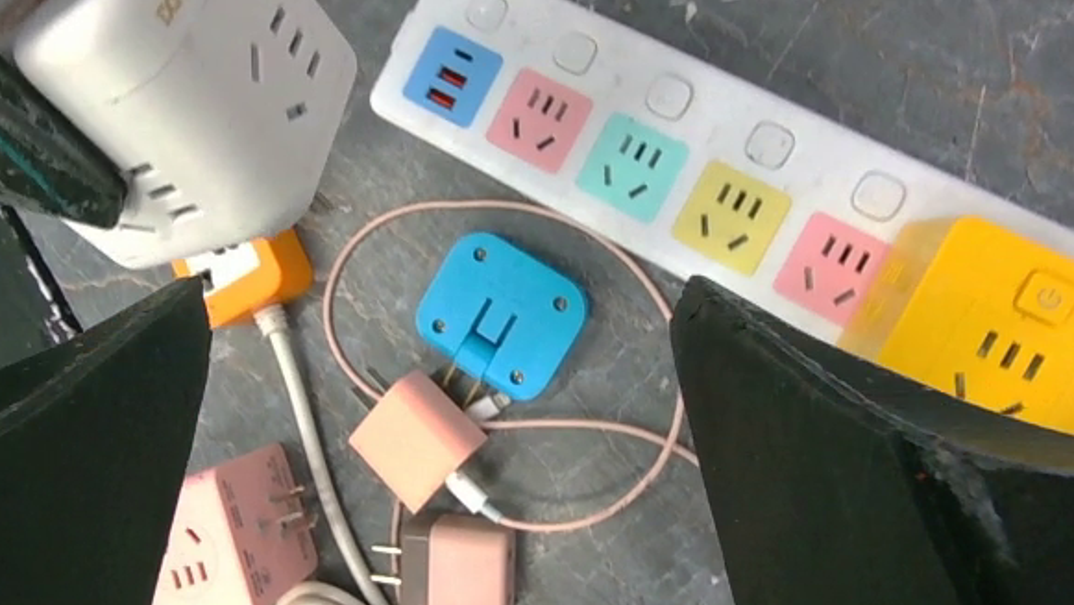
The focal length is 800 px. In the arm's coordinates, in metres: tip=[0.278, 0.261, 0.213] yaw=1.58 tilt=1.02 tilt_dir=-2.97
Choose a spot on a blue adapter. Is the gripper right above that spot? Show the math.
Blue adapter: at (503, 311)
Where the gripper would land: (564, 292)
Error right in the image: about -0.026 m
Error up in the image: about -0.009 m
Image right, in the arm's axes = (cos(yaw), sin(yaw)) = (cos(1.58), sin(1.58)) = (-0.009, 1.000)
Image up, in the arm's axes = (-sin(yaw), cos(yaw)) = (-1.000, -0.009)
Move = error right * image right + error up * image up = -0.026 * (-0.009, 1.000) + (-0.009) * (-1.000, -0.009) = (0.009, -0.026) m
Target = tip + move = (0.278, 0.261) + (0.009, -0.026) = (0.287, 0.235) m
Length of the move = sqrt(0.009^2 + (-0.026)^2) = 0.028 m
Lined up (within 0.02 m)? 0.028 >= 0.02, so no
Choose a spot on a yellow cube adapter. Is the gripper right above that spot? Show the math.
Yellow cube adapter: at (999, 321)
Where the gripper would land: (564, 292)
Error right in the image: about 0.132 m
Error up in the image: about -0.008 m
Image right, in the arm's axes = (cos(yaw), sin(yaw)) = (cos(1.58), sin(1.58)) = (-0.009, 1.000)
Image up, in the arm's axes = (-sin(yaw), cos(yaw)) = (-1.000, -0.009)
Move = error right * image right + error up * image up = 0.132 * (-0.009, 1.000) + (-0.008) * (-1.000, -0.009) = (0.007, 0.132) m
Target = tip + move = (0.278, 0.261) + (0.007, 0.132) = (0.285, 0.393) m
Length of the move = sqrt(0.007^2 + 0.132^2) = 0.132 m
Lined up (within 0.02 m)? 0.132 >= 0.02, so no
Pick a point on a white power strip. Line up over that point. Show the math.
White power strip: at (494, 37)
Where the gripper would land: (564, 292)
Error right in the image: about -0.025 m
Error up in the image: about 0.105 m
Image right, in the arm's axes = (cos(yaw), sin(yaw)) = (cos(1.58), sin(1.58)) = (-0.009, 1.000)
Image up, in the arm's axes = (-sin(yaw), cos(yaw)) = (-1.000, -0.009)
Move = error right * image right + error up * image up = -0.025 * (-0.009, 1.000) + 0.105 * (-1.000, -0.009) = (-0.105, -0.026) m
Target = tip + move = (0.278, 0.261) + (-0.105, -0.026) = (0.173, 0.235) m
Length of the move = sqrt((-0.105)^2 + (-0.026)^2) = 0.108 m
Lined up before the move (within 0.02 m)? 0.108 >= 0.02, so no
